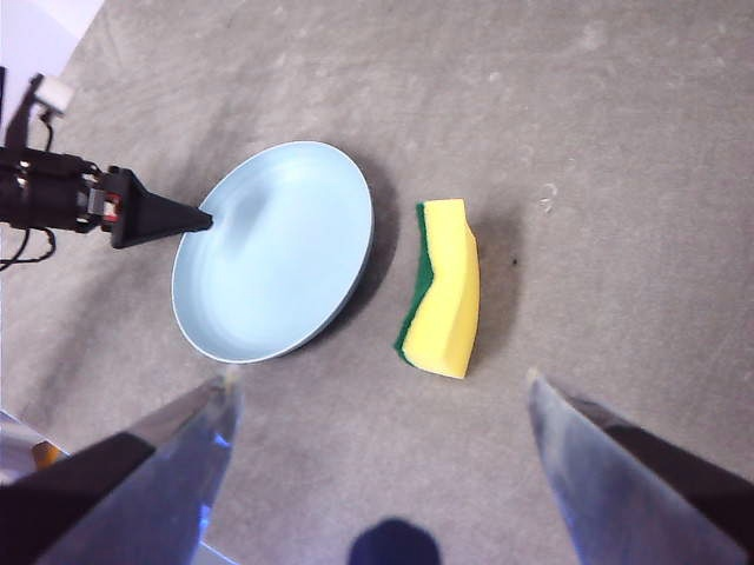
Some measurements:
(1) Is the plate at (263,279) leftward or rightward of the gripper?
A) left B) right
Solution: A)
(2) Is the sponge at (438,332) leftwards compared to the claw?
A) No B) Yes
Solution: A)
(3) How far does the hand have to reach forward to get level with the plate?
A) 0.176 metres B) 0.547 metres C) 0.100 metres D) 0.310 metres
Solution: D)
